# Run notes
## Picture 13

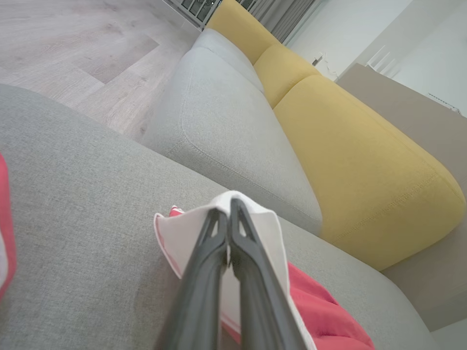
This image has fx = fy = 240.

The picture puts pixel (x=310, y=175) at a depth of 98.7 cm.
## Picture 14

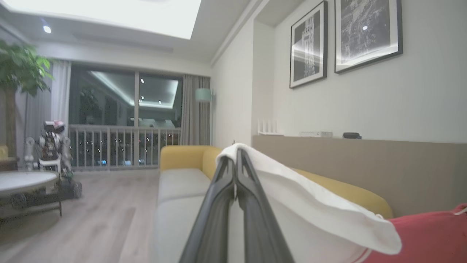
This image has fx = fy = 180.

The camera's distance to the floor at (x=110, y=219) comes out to 180.6 cm.
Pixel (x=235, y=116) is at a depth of 245.5 cm.
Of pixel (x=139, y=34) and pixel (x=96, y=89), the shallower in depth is pixel (x=139, y=34).
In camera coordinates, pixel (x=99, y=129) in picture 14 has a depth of 344.1 cm.
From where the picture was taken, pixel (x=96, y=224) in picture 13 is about 21.2 cm away.
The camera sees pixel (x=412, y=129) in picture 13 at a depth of 109.7 cm.
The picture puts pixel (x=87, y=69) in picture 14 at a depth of 341.1 cm.
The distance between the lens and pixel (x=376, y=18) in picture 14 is 101.4 cm.
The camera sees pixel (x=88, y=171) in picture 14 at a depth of 336.5 cm.
